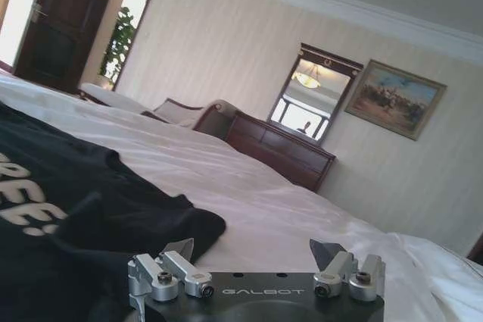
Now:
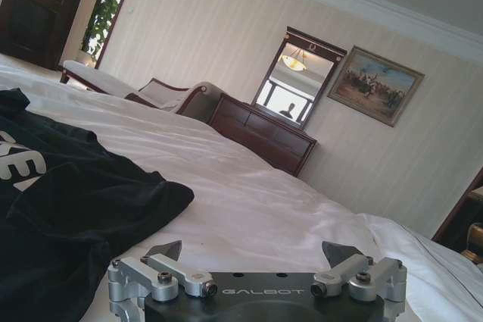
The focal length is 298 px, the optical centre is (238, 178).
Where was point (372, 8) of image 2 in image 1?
[387, 22]
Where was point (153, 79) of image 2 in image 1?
[168, 100]
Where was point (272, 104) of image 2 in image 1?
[286, 122]
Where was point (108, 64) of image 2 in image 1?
[125, 86]
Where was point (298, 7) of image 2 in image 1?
[312, 24]
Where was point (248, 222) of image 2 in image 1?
[276, 246]
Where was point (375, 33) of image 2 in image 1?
[392, 46]
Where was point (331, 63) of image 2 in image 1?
[348, 77]
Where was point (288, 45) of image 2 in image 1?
[302, 61]
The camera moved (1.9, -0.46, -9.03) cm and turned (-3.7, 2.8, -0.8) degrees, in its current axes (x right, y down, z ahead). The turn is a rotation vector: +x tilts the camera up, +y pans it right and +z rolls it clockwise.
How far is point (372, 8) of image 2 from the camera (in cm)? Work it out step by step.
Same point in image 1: (387, 22)
Lens distortion: small
With the camera's turn undone = (387, 22) rotated by (3.7, -2.8, 0.8) degrees = (377, 3)
Parallax in x = 377 − 372 = 5 px, too small to triangulate
Depth ≈ 318.0 cm
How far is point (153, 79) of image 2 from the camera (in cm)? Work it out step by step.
Same point in image 1: (168, 100)
Lens distortion: small
With the camera's turn undone = (168, 100) rotated by (3.7, -2.8, 0.8) degrees = (152, 77)
Parallax in y = 77 − 79 = -2 px, too small to triangulate
Depth ≈ 392.7 cm
